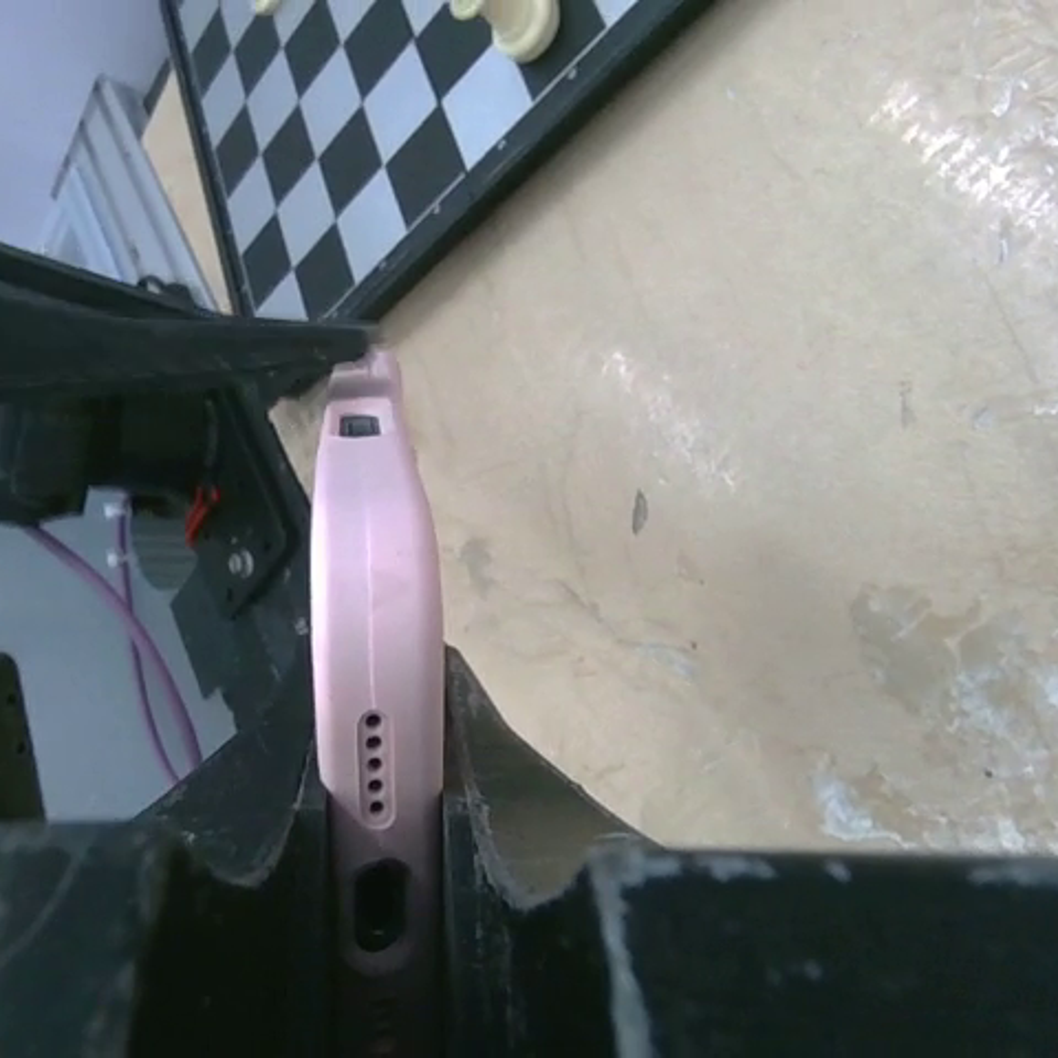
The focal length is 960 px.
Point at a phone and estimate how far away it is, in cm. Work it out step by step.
Location: (375, 594)
Endpoints: (317, 703), (445, 701)
Apparent span = √((445 − 317)² + (703 − 701)²) = 128 px
Real span ≈ 1.2 cm
Distance = focal length × real span ÷ apparent span = 960 × 1.2 ÷ 128 = 9.0 cm
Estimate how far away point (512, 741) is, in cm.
10.0
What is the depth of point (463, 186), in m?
0.365
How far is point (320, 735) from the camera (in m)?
0.091
